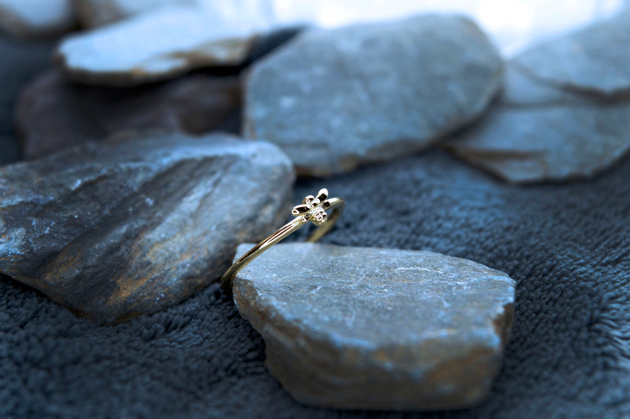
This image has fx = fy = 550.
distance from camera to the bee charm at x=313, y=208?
~3.1 in.
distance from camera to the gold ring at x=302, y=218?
~3.0 in.
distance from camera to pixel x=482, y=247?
~3.4 in.
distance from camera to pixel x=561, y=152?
~4.1 in.
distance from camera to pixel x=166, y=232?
~3.2 in.
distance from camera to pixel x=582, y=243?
~3.3 in.
